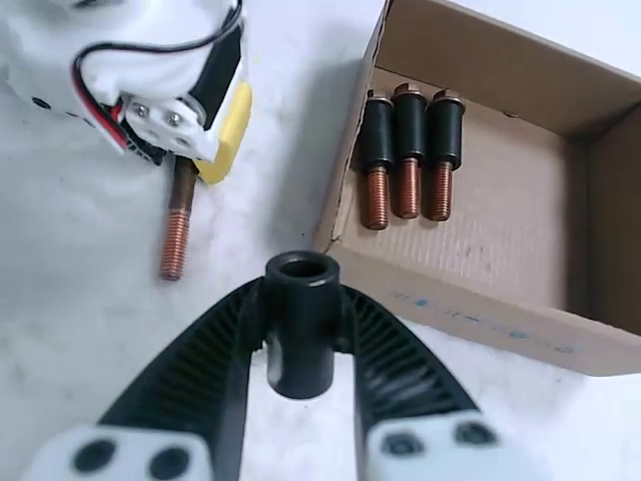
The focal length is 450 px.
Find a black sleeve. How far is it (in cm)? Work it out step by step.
Position in the image: (300, 341)
Endpoints: (302, 251), (302, 399)
Size in pixels = 399 - 251 = 148 px
Real size: about 4.1 cm
Depth = focal length * real size / size in pixels = 450 * 4.1 / 148 = 12.5 cm
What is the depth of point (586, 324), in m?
0.17
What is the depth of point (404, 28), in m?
0.23
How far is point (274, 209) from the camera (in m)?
0.21
